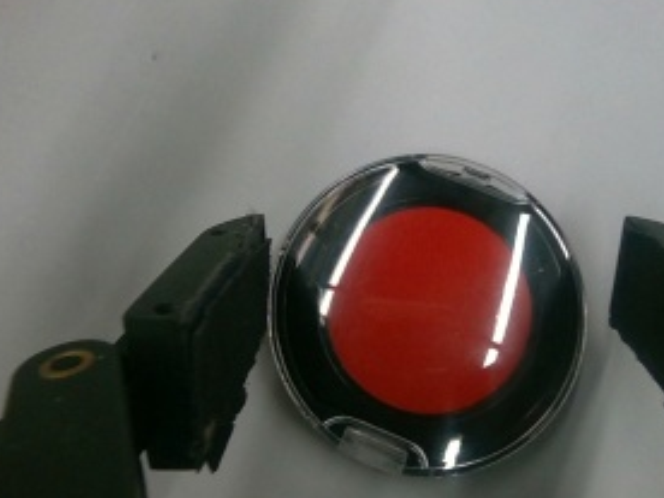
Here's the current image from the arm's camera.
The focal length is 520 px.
<question>Measured side to side, is the small round red-centred disc larger than 2 inches? Write 1 for yes and 0 for no.</question>
<answer>0</answer>
<question>Compute the depth of the small round red-centred disc in camera coordinates. (Unit: inches) A rough figure will do.</question>
<answer>4 inches, roughly.</answer>
